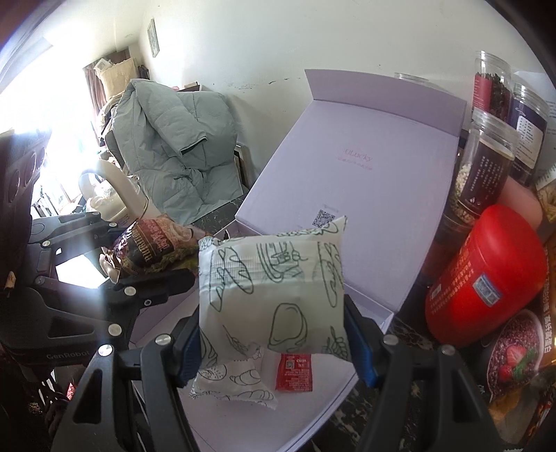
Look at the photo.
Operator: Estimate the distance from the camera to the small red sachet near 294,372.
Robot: 188 mm
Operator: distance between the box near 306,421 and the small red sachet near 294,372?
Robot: 57 mm
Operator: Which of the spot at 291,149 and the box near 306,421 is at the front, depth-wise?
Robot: the box near 306,421
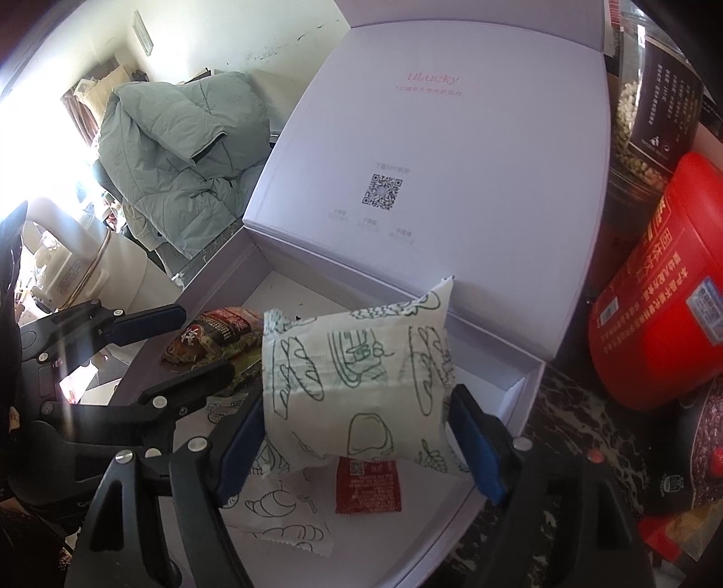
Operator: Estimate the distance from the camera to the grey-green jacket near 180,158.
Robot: 510 mm
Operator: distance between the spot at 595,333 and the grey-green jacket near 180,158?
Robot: 819 mm
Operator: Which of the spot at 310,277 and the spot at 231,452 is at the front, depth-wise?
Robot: the spot at 231,452
